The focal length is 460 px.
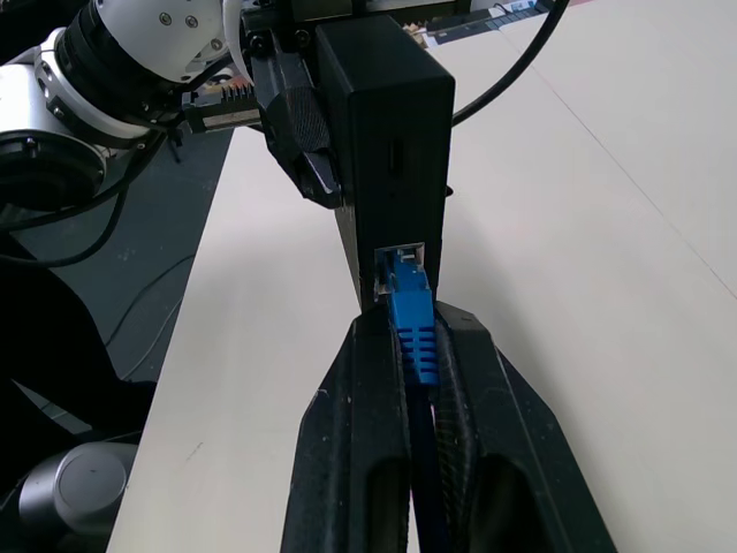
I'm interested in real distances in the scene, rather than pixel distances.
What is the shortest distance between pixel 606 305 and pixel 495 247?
8.6cm

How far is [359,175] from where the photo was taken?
0.086m

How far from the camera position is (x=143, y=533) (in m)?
0.251

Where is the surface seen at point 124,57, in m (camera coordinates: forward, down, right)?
(0.202, -0.098, -0.106)

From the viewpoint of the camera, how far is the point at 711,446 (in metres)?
0.219

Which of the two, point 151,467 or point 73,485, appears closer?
point 151,467

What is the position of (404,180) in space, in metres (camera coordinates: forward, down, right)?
(0.089, -0.018, 0.008)

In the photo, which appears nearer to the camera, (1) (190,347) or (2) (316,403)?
(2) (316,403)

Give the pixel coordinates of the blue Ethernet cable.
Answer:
(411,328)

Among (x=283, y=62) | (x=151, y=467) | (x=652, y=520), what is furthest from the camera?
(x=151, y=467)

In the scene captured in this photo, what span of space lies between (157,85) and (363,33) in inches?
6.27

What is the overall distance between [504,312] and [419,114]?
23.6cm

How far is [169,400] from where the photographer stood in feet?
1.006

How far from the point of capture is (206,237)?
426 mm

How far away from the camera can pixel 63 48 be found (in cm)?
20.6

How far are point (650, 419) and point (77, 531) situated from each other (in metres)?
0.424

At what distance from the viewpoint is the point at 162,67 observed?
0.677 ft

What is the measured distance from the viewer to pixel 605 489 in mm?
216
